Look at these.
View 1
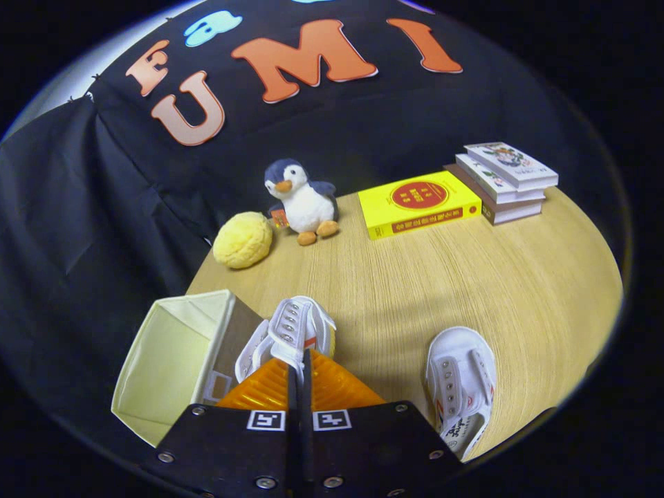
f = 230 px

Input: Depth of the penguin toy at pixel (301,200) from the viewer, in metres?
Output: 0.494
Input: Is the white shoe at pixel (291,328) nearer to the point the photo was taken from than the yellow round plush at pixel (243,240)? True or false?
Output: True
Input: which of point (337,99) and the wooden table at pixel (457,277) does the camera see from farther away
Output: point (337,99)
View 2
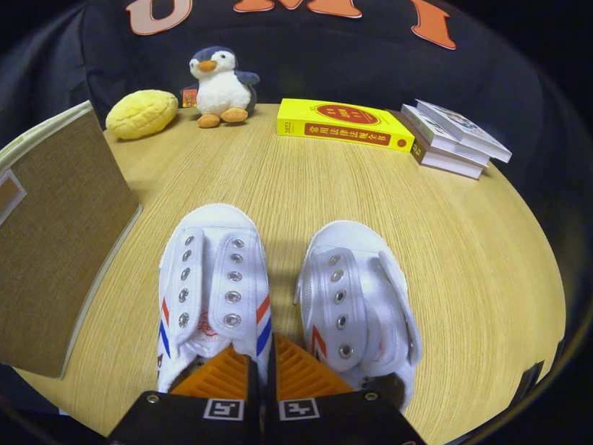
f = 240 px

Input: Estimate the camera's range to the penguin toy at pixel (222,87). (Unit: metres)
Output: 0.386
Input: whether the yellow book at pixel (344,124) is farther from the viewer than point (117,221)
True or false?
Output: True
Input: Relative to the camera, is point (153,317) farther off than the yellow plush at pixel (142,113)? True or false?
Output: False
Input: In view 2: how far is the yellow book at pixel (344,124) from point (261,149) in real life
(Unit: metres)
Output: 0.154
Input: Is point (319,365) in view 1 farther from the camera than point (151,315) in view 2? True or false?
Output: False
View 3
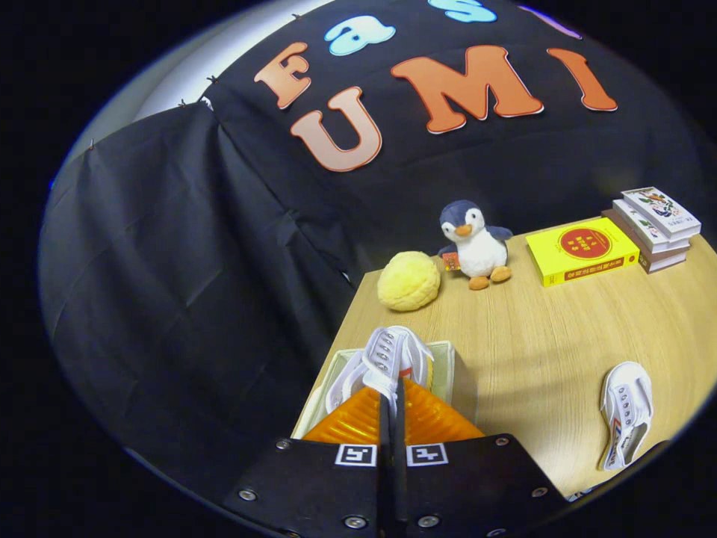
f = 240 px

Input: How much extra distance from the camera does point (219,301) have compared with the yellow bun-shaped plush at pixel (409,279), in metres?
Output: 0.210
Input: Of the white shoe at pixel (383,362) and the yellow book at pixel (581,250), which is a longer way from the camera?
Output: yellow book
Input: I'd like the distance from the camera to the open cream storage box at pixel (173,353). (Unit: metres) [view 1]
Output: 0.290
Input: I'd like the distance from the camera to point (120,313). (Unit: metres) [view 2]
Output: 0.154
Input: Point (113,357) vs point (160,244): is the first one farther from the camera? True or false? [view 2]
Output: False
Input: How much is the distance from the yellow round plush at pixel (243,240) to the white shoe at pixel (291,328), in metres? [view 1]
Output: 0.398
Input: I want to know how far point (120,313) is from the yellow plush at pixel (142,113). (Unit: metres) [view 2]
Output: 0.432
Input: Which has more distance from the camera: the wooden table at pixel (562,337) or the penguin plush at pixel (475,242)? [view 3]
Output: penguin plush
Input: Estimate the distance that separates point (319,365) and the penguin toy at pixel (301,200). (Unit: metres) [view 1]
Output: 0.434
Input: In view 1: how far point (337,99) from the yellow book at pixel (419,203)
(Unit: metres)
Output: 0.398
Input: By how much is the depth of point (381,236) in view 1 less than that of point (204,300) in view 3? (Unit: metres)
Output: 0.249
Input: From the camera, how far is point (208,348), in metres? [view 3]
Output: 0.656
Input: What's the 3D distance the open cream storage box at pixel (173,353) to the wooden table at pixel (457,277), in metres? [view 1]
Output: 0.506
